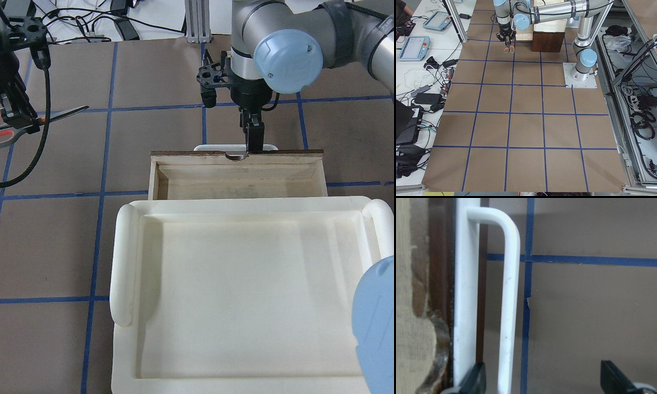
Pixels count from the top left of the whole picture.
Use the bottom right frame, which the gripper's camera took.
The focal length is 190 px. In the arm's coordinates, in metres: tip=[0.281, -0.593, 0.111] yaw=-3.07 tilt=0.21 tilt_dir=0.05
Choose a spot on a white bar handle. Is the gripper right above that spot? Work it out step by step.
White bar handle: pixel (508, 300)
Going straight down, the gripper lands at: (551, 330)
Error right in the picture ≈ -0.013 m
Error up in the picture ≈ 0.061 m
Picture right, in the arm's axes = (cos(yaw), sin(yaw)) = (cos(-3.07), sin(-3.07)) = (-0.997, -0.072)
Picture up, in the arm's axes = (-sin(yaw), cos(yaw)) = (0.072, -0.997)
Move = error right × picture right + error up × picture up = -0.013 × (-0.997, -0.072) + 0.061 × (0.072, -0.997) = (0.017, -0.060) m
New position = tip + move = (0.281, -0.593) + (0.017, -0.060) = (0.298, -0.653) m
Distance to move = √(0.017² + (-0.060)²) = 0.062 m
Lined up (within 0.02 m)? 0.062 ≥ 0.02, so no
